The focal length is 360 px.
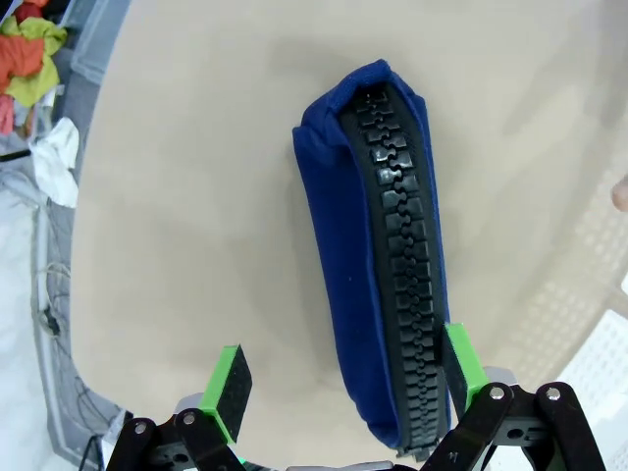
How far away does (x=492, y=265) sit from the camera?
0.745 feet

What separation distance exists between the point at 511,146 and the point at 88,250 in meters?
0.316

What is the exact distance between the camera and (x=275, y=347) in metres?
0.262

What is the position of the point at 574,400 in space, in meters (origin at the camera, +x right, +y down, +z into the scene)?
(0.070, 0.043, 0.072)

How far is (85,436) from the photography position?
1805 millimetres

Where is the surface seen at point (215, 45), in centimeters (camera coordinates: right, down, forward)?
(-6.1, -12.0, 19.0)

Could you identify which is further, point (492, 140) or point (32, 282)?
point (32, 282)

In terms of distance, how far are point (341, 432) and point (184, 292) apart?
186 mm

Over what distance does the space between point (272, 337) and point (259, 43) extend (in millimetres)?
201

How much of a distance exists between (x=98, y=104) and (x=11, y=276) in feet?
4.993

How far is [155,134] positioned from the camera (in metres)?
0.211

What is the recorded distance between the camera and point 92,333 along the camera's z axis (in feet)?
0.901

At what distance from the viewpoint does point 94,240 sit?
0.241 meters

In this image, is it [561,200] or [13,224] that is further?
[13,224]

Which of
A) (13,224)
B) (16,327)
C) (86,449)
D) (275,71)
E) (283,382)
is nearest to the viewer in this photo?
(275,71)

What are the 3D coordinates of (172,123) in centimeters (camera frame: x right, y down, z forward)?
(-9.2, -7.6, 20.8)

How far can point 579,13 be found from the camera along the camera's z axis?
0.518ft

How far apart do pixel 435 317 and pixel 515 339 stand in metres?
0.168

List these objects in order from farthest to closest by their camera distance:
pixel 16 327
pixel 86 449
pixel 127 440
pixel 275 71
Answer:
pixel 86 449
pixel 16 327
pixel 275 71
pixel 127 440

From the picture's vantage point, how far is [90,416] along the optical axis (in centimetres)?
170.3

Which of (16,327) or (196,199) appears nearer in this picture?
(196,199)

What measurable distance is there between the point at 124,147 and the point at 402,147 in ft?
0.624

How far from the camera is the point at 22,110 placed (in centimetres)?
89.7
